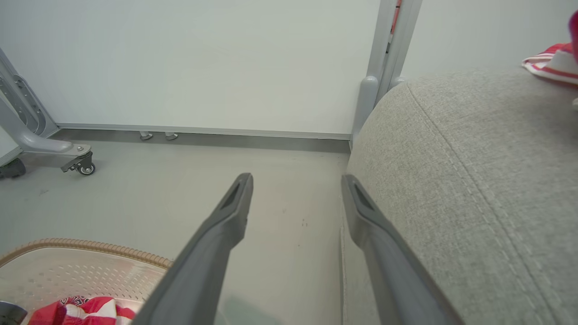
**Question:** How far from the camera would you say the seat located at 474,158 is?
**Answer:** 13.3 centimeters

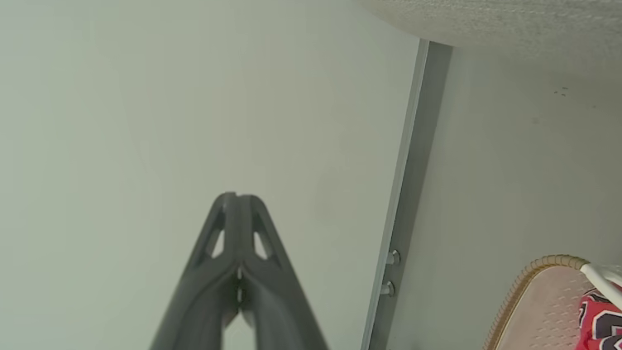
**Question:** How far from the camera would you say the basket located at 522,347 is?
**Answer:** 51.4 centimeters

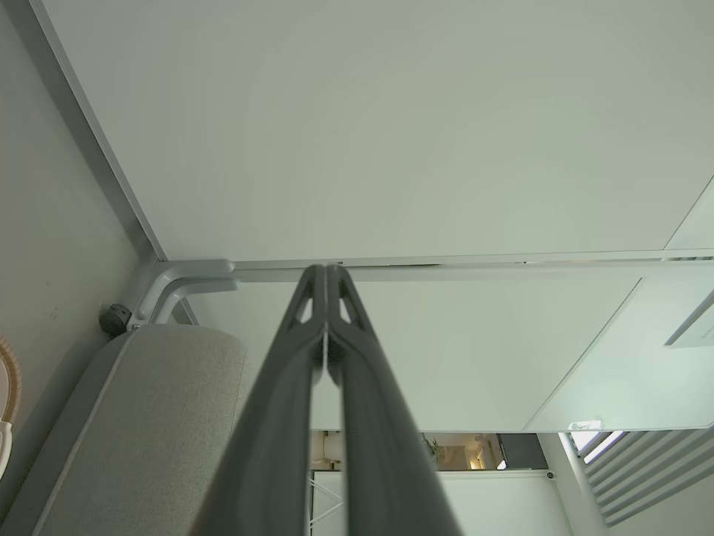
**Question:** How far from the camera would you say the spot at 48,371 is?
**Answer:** 55.1 centimeters

